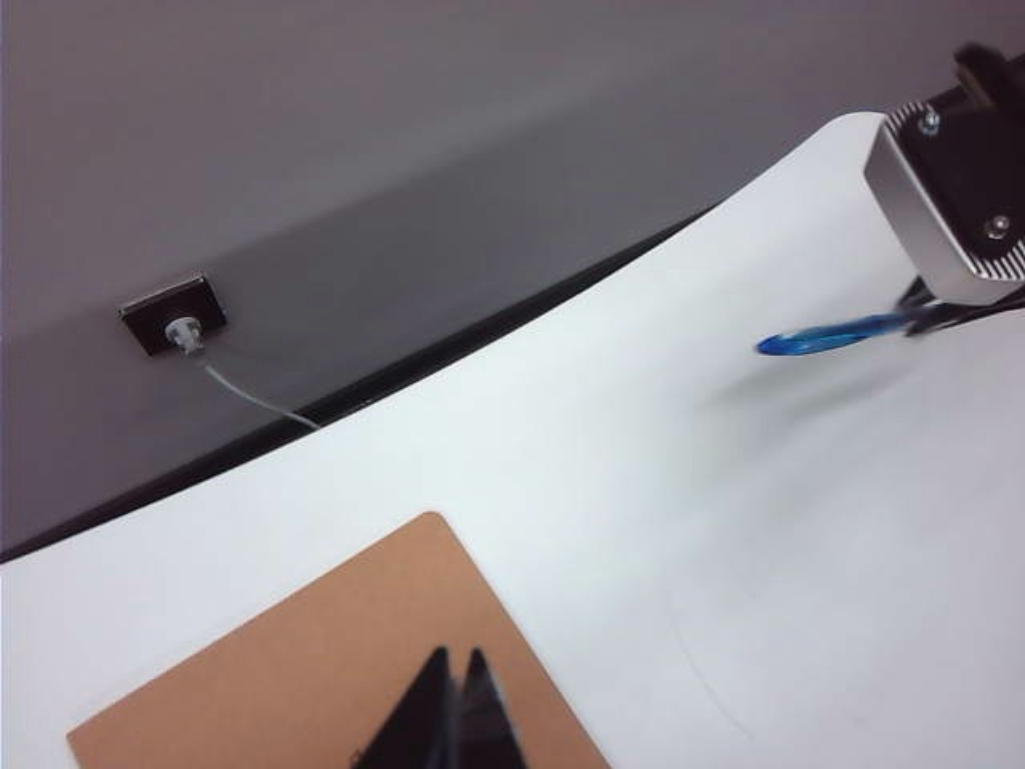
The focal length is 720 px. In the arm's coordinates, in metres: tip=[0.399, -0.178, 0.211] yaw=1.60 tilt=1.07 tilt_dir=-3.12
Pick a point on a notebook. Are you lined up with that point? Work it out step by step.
Notebook: at (273, 672)
Going straight down, the gripper lands: below the image
Error right in the image ≈ -0.098 m
Error up in the image ≈ 0.045 m
Image right, in the arm's axes = (cos(yaw), sin(yaw)) = (cos(1.60), sin(1.60)) = (-0.029, 1.000)
Image up, in the arm's axes = (-sin(yaw), cos(yaw)) = (-1.000, -0.029)
Move = error right × image right + error up × image up = -0.098 × (-0.029, 1.000) + 0.045 × (-1.000, -0.029) = (-0.042, -0.099) m
Goal = tip + move = (0.399, -0.178) + (-0.042, -0.099) = (0.357, -0.277) m
Distance to move = √((-0.042)² + (-0.099)²) = 0.108 m
Lined up (within 0.02 m)? 0.108 ≥ 0.02, so no
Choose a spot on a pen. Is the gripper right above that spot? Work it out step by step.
Pen: at (833, 337)
Going straight down, the gripper lands: below the image
Error right in the image ≈ 0.149 m
Error up in the image ≈ 0.179 m
Image right, in the arm's axes = (cos(yaw), sin(yaw)) = (cos(1.60), sin(1.60)) = (-0.029, 1.000)
Image up, in the arm's axes = (-sin(yaw), cos(yaw)) = (-1.000, -0.029)
Move = error right × image right + error up × image up = 0.149 × (-0.029, 1.000) + 0.179 × (-1.000, -0.029) = (-0.183, 0.144) m
Goal = tip + move = (0.399, -0.178) + (-0.183, 0.144) = (0.216, -0.034) m
Distance to move = √((-0.183)² + 0.144²) = 0.233 m
Lined up (within 0.02 m)? 0.233 ≥ 0.02, so no
